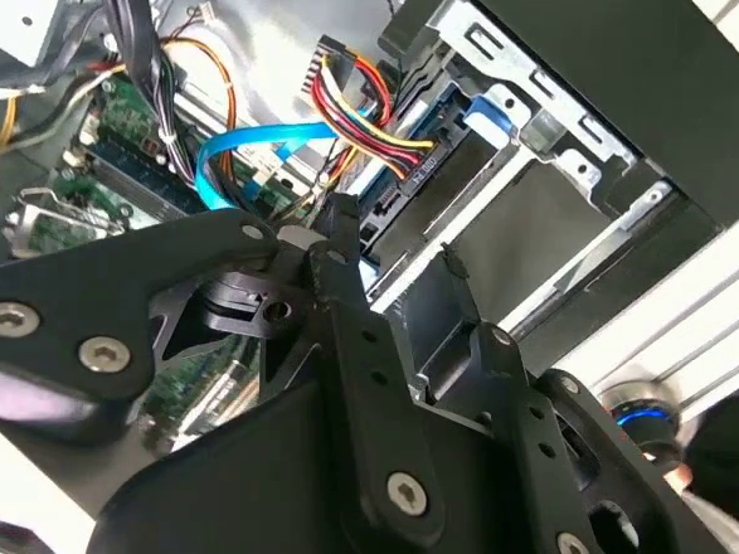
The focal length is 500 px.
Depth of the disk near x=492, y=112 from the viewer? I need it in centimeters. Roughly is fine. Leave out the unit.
17
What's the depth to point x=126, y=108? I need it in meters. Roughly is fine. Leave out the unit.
0.31
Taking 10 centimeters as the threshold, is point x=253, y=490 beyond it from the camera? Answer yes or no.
no
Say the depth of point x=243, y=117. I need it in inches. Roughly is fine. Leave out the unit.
13
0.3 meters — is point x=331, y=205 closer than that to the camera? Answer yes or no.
yes
